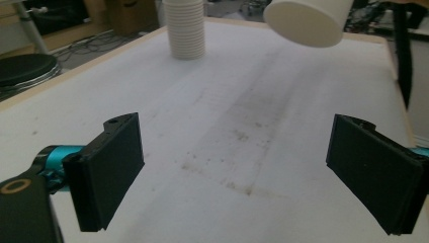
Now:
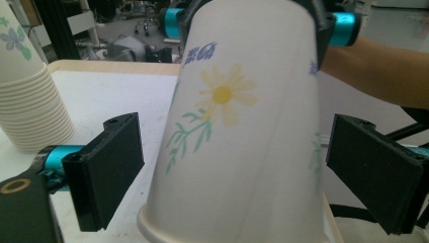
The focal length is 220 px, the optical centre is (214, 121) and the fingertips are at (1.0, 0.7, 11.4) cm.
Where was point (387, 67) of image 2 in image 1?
out of view
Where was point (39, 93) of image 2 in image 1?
[194, 16]
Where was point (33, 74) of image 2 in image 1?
[193, 2]
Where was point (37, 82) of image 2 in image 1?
[195, 8]
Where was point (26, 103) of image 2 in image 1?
[186, 21]
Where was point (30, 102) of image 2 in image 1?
[188, 21]
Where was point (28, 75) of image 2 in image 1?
[191, 1]
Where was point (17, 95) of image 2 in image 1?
[184, 14]
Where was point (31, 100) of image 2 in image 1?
[189, 20]
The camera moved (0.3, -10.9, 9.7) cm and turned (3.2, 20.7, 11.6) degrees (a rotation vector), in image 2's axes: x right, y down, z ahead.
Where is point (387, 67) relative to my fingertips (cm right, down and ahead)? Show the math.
In image 1: out of view, so can't triangulate
Depth: about 26.8 cm
Right of the camera: about 21.2 cm
Down from the camera: about -6.7 cm
From the fingertips = (right, down, depth) - fingertips = (21.2, -6.7, 26.8) - (1.0, 0.7, 11.4) = (20.2, -7.4, 15.4) cm
Between the fingers? no
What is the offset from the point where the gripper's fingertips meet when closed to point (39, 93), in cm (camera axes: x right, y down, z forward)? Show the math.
In image 1: (194, 16)
Lens distortion: small
Without the rotation = (194, 16) rotated by (-3.2, -20.7, -11.6) degrees = (87, 34)
Disparity in y = 34 - 93 = -59 px
Pixels from centre = 34 - 121 = -87 px
Depth = (focal length * move down - pixels from centre * move ahead) / disparity = (220 * (-10.9) - (-87) * 9.7) / (-59) = (-2398 - (-843.9)) / (-59) = -1554.1 / (-59) = 26.3 cm
Right of the camera: about -21.1 cm
Down from the camera: about -3.4 cm
From the fingertips = (right, down, depth) - fingertips = (-21.1, -3.4, 26.3) - (1.0, 0.7, 11.4) = (-22.1, -4.1, 14.9) cm
Between the fingers? no
